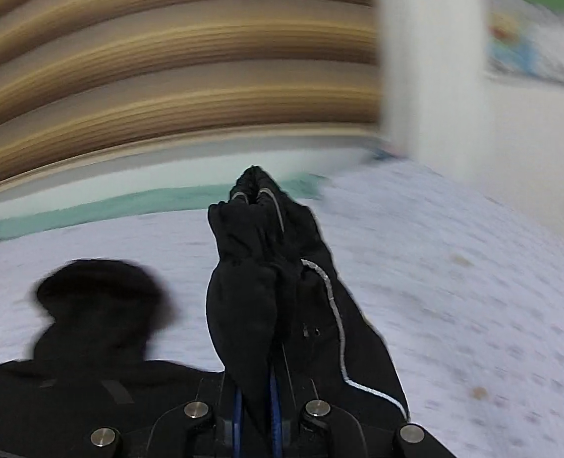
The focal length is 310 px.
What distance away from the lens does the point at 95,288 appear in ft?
1.540

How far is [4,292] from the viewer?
59.6 centimetres

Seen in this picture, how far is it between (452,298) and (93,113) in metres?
0.915

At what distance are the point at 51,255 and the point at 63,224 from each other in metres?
0.127

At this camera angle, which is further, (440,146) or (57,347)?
(440,146)

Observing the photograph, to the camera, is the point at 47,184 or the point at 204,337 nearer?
the point at 204,337

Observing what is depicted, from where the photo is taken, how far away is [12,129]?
61.4 centimetres

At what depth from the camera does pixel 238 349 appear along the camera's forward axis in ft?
0.299

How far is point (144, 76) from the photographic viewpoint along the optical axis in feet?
2.153

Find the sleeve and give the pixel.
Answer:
(257,289)

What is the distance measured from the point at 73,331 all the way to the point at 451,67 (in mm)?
932

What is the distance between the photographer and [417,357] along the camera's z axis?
1.219 ft

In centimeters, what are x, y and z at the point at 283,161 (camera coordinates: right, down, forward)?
(0.5, -19.1, 84.7)

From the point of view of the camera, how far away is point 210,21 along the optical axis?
24.42 inches

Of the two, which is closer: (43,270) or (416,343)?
(416,343)

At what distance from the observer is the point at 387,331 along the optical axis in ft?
1.395

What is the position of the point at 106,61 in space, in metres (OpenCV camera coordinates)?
(-0.433, -0.455, 0.607)

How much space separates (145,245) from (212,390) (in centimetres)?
78.1
